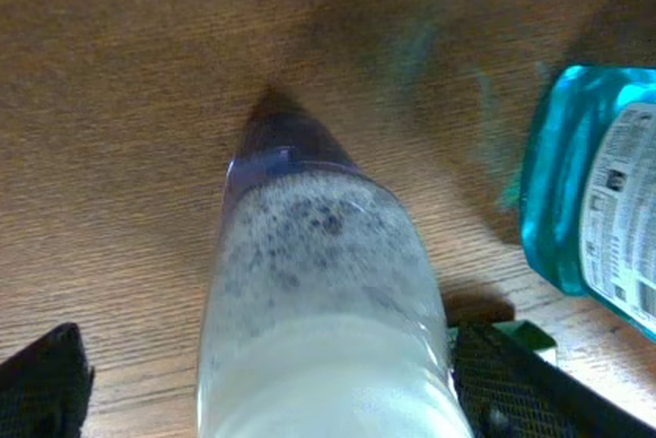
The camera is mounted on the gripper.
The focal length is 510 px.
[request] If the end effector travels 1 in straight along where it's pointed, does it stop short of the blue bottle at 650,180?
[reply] Yep
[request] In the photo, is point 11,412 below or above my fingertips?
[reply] Below
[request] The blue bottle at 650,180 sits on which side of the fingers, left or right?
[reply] right
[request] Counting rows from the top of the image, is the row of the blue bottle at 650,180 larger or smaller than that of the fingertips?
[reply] Smaller
